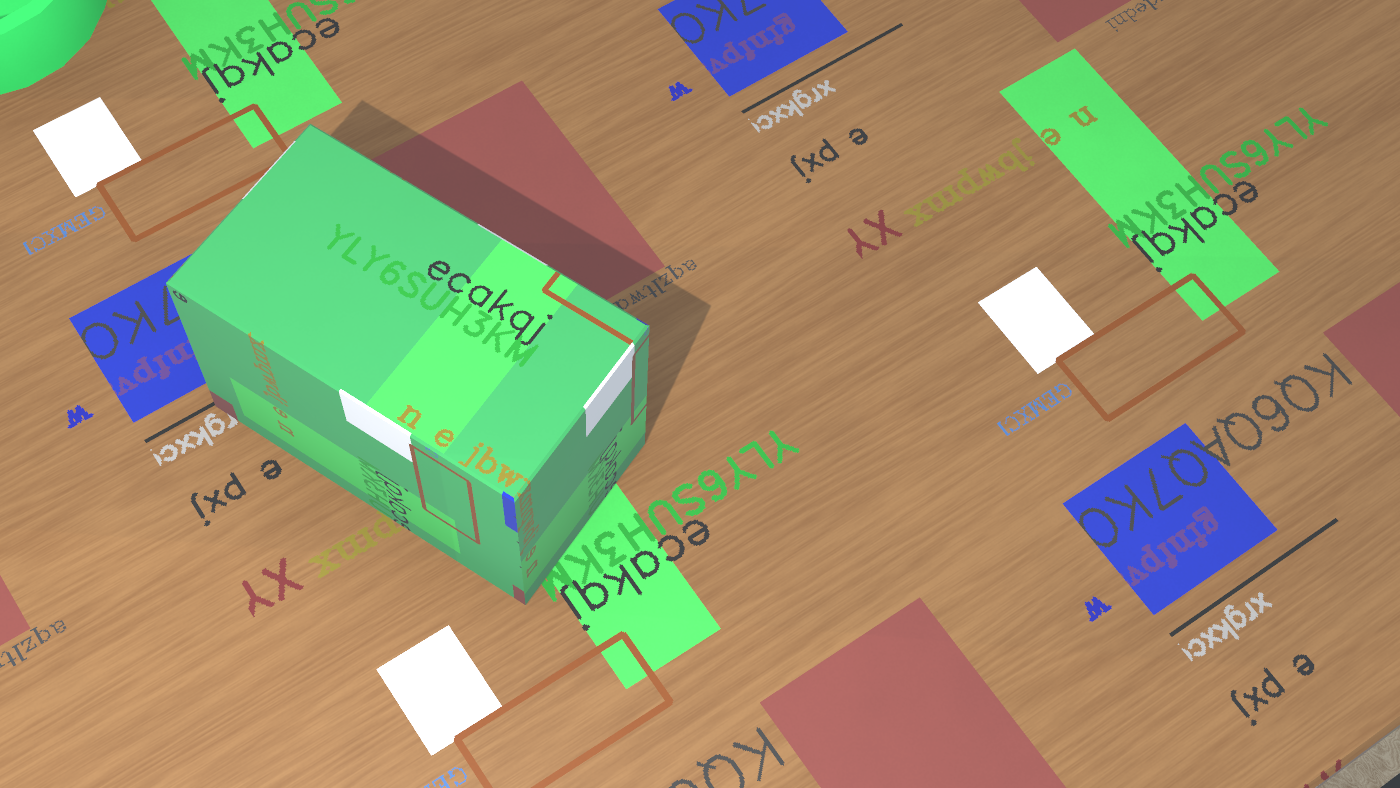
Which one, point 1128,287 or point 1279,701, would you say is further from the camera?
point 1128,287

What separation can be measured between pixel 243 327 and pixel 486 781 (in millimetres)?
147

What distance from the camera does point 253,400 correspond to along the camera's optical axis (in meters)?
0.59

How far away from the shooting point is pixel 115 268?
639 millimetres

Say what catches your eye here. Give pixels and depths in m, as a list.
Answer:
- box (417, 359): 0.539 m

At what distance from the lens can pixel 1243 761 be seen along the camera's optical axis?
0.58 m

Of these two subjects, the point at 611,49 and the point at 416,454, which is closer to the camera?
the point at 416,454

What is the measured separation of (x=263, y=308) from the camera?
544 mm

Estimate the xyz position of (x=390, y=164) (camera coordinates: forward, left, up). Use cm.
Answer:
(66.1, 10.4, 7.7)

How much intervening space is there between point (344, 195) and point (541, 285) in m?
0.06

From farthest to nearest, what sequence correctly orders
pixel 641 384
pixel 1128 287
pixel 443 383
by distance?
pixel 1128 287
pixel 641 384
pixel 443 383

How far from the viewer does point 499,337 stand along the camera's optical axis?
0.54m

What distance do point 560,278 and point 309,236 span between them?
7.2 cm

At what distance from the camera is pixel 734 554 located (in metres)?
0.60

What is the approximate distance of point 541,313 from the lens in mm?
547

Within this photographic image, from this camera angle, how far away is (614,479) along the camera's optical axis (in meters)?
0.61

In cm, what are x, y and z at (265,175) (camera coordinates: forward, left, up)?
(56.4, 12.4, 6.2)

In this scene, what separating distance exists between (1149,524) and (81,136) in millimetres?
373
